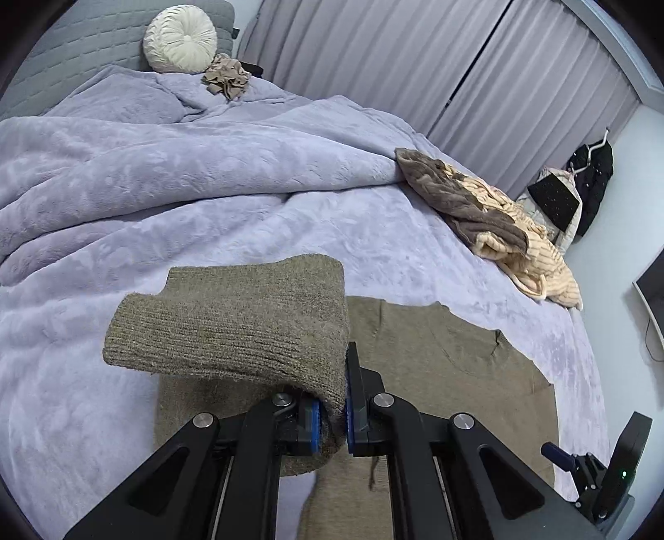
The distance between the lens and pixel (354, 157) is 47 centimetres.
From the lens, pixel (433, 322) is about 33 centimetres away.
The camera depth at pixel (167, 145) is 26 centimetres.
Of the two, pixel (405, 70) and pixel (463, 271), the one nearest the camera is pixel (463, 271).
